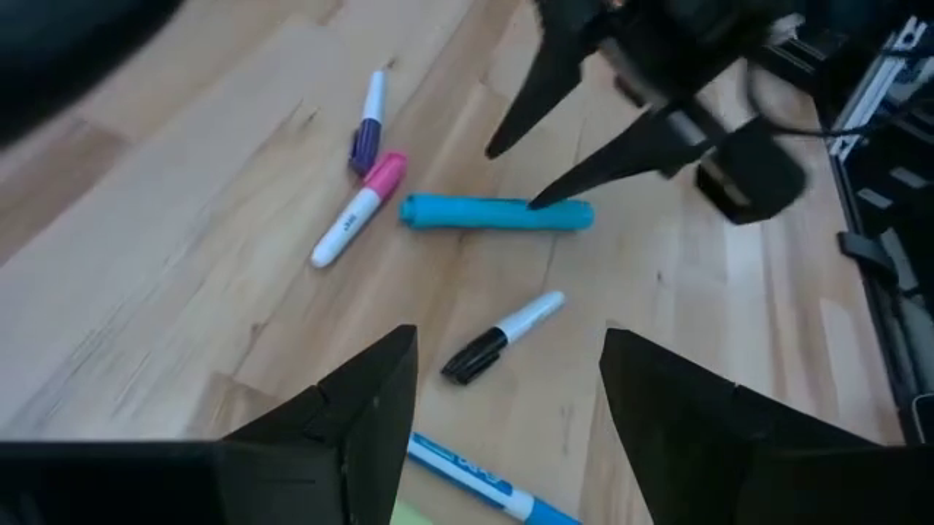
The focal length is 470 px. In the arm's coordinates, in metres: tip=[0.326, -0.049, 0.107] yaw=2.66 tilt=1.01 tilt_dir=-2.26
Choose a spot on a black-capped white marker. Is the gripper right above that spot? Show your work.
Black-capped white marker: at (477, 356)
Going straight down, the gripper lands at: (409, 466)
Error right in the picture ≈ 0.027 m
Error up in the picture ≈ 0.049 m
Picture right, in the arm's axes = (cos(yaw), sin(yaw)) = (cos(2.66), sin(2.66)) = (-0.886, 0.463)
Picture up, in the arm's axes = (-sin(yaw), cos(yaw)) = (-0.463, -0.886)
Move = error right · picture right + error up · picture up = 0.027 · (-0.886, 0.463) + 0.049 · (-0.463, -0.886) = (-0.047, -0.031) m
Target = tip + move = (0.326, -0.049) + (-0.047, -0.031) = (0.279, -0.080) m
Distance to move = √((-0.047)² + (-0.031)²) = 0.056 m
Lined up (within 0.02 m)? 0.056 ≥ 0.02, so no
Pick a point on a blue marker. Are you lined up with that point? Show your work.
Blue marker: at (472, 479)
Going straight down, the gripper lands at: (409, 466)
Error right in the picture ≈ 0.025 m
Error up in the picture ≈ -0.005 m
Picture right, in the arm's axes = (cos(yaw), sin(yaw)) = (cos(2.66), sin(2.66)) = (-0.886, 0.463)
Picture up, in the arm's axes = (-sin(yaw), cos(yaw)) = (-0.463, -0.886)
Move = error right · picture right + error up · picture up = 0.025 · (-0.886, 0.463) + (-0.005) · (-0.463, -0.886) = (-0.020, 0.016) m
Target = tip + move = (0.326, -0.049) + (-0.020, 0.016) = (0.306, -0.033) m
Distance to move = √((-0.020)² + 0.016²) = 0.026 m
Lined up (within 0.02 m)? 0.026 ≥ 0.02, so no
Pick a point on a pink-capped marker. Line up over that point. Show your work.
Pink-capped marker: at (384, 177)
Going straight down, the gripper lands at: (409, 466)
Error right in the picture ≈ -0.030 m
Error up in the picture ≈ 0.143 m
Picture right, in the arm's axes = (cos(yaw), sin(yaw)) = (cos(2.66), sin(2.66)) = (-0.886, 0.463)
Picture up, in the arm's axes = (-sin(yaw), cos(yaw)) = (-0.463, -0.886)
Move = error right · picture right + error up · picture up = -0.030 · (-0.886, 0.463) + 0.143 · (-0.463, -0.886) = (-0.040, -0.141) m
Target = tip + move = (0.326, -0.049) + (-0.040, -0.141) = (0.286, -0.190) m
Distance to move = √((-0.040)² + (-0.141)²) = 0.147 m
Lined up already (within 0.02 m)? 0.147 ≥ 0.02, so no
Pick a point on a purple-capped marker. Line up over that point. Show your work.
Purple-capped marker: at (365, 150)
Going straight down, the gripper lands at: (409, 466)
Error right in the picture ≈ -0.043 m
Error up in the picture ≈ 0.162 m
Picture right, in the arm's axes = (cos(yaw), sin(yaw)) = (cos(2.66), sin(2.66)) = (-0.886, 0.463)
Picture up, in the arm's axes = (-sin(yaw), cos(yaw)) = (-0.463, -0.886)
Move = error right · picture right + error up · picture up = -0.043 · (-0.886, 0.463) + 0.162 · (-0.463, -0.886) = (-0.037, -0.163) m
Target = tip + move = (0.326, -0.049) + (-0.037, -0.163) = (0.289, -0.212) m
Distance to move = √((-0.037)² + (-0.163)²) = 0.167 m
Lined up already (within 0.02 m)? 0.167 ≥ 0.02, so no
